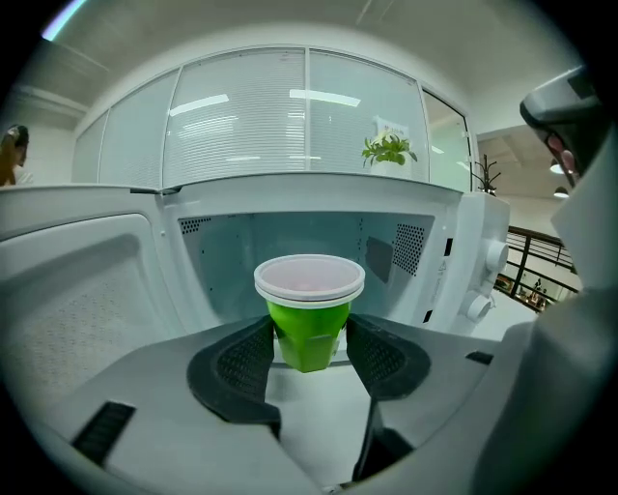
[INFO] range to the point at x=375, y=145: 27 centimetres
[INFO] the point at x=300, y=194 depth (from camera): 12 centimetres
[INFO] nearer the camera, the point at x=313, y=131 or the point at x=395, y=273: the point at x=395, y=273
